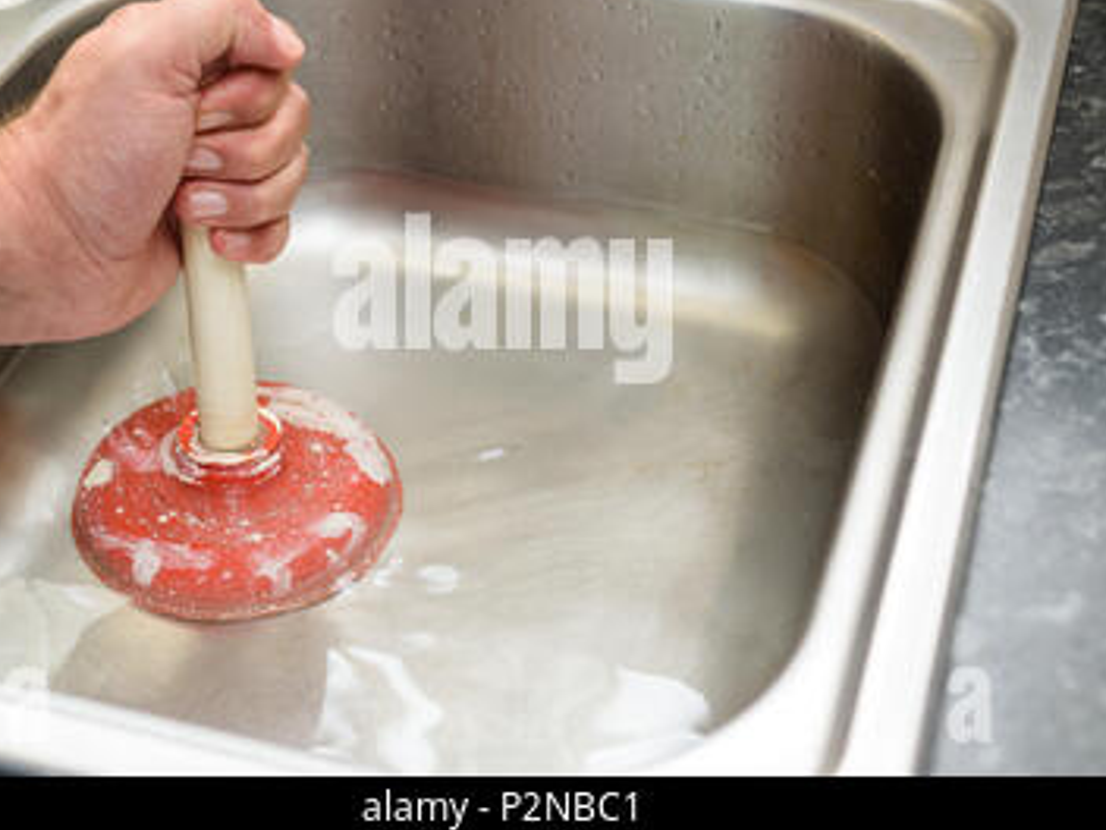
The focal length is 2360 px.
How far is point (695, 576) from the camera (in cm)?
90.3
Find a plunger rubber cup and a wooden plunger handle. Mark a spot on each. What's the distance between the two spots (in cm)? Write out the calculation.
Plunger rubber cup: pixel (237, 507), depth ≈ 90.3 cm
Wooden plunger handle: pixel (221, 347), depth ≈ 86.8 cm
Difference in the image plane ≈ 6.2 cm
Depth difference = 90.3 − 86.8 = 3.5 cm
Straight-line distance = √(difference in the image plane² + depth difference²) = √(6.2² + 3.5²) = 7.1 cm
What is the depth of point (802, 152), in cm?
100.3
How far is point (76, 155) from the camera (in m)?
0.82
